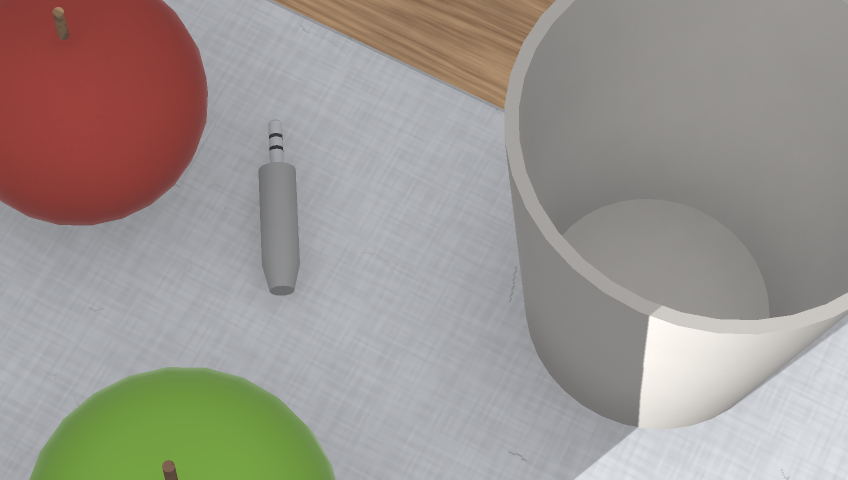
Find the distance between the plug seen at (279, 217) and the camera. Roughly is fine.
47 centimetres, roughly.
Find the distance between point (555, 85) and the camera. Roughly is fine.
42 centimetres, roughly.
Find the distance between point (737, 265) and the camera. Roughly is fine.
48 centimetres, roughly.
Find the distance between the cup seen at (679, 196) and the camera. Roughly is fine.
48 centimetres, roughly.
Find the distance between point (496, 96) and the camera. Roughly is fine.
122 centimetres, roughly.
